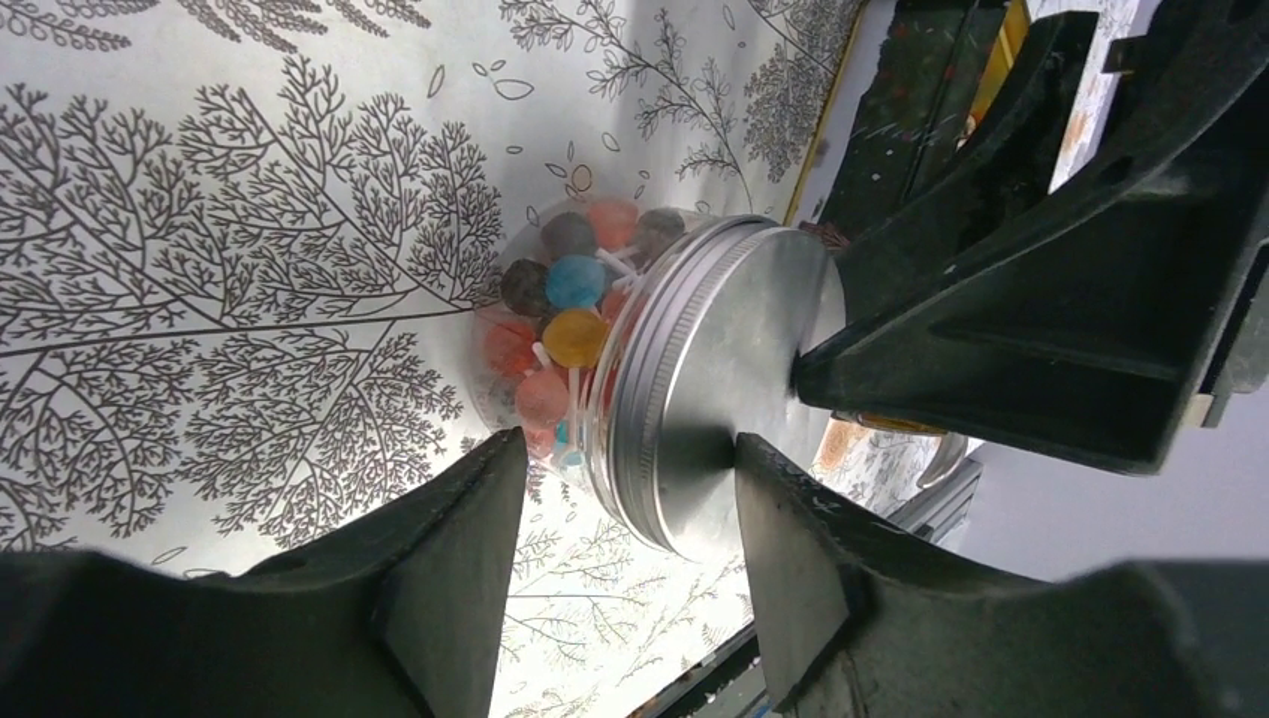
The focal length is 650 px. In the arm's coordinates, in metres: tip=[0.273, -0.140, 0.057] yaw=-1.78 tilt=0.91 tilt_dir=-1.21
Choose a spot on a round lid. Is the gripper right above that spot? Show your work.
Round lid: pixel (747, 305)
Spot straight below the gripper: (628, 446)
Offset right in the picture ≈ 0.021 m
Offset up in the picture ≈ 0.033 m
Picture right, in the arm's axes = (cos(yaw), sin(yaw)) = (cos(-1.78), sin(-1.78)) = (-0.208, -0.978)
Picture up, in the arm's axes = (-sin(yaw), cos(yaw)) = (0.978, -0.208)
Move = offset right × picture right + offset up × picture up = 0.021 × (-0.208, -0.978) + 0.033 × (0.978, -0.208) = (0.028, -0.027) m
Target = tip + move = (0.273, -0.140) + (0.028, -0.027) = (0.301, -0.167) m
Length of the move = √(0.028² + (-0.027)²) = 0.039 m
Lined up (within 0.02 m)? 0.039 ≥ 0.02, so no
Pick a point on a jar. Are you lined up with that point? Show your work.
Jar: pixel (650, 328)
Spot straight below the gripper: (628, 446)
Offset right in the picture ≈ -0.002 m
Offset up in the picture ≈ 0.031 m
Picture right, in the arm's axes = (cos(yaw), sin(yaw)) = (cos(-1.78), sin(-1.78)) = (-0.208, -0.978)
Picture up, in the arm's axes = (-sin(yaw), cos(yaw)) = (0.978, -0.208)
Move = offset right × picture right + offset up × picture up = -0.002 × (-0.208, -0.978) + 0.031 × (0.978, -0.208) = (0.031, -0.004) m
Target = tip + move = (0.273, -0.140) + (0.031, -0.004) = (0.304, -0.144) m
Length of the move = √(0.031² + (-0.004)²) = 0.031 m
Lined up (within 0.02 m)? 0.031 ≥ 0.02, so no
